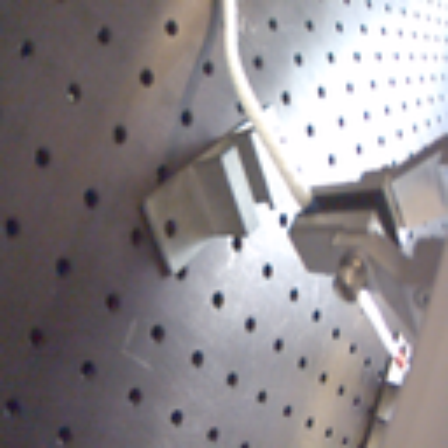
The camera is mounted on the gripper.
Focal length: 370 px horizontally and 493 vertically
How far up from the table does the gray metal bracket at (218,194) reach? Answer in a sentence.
Its top is 2.8 cm up.
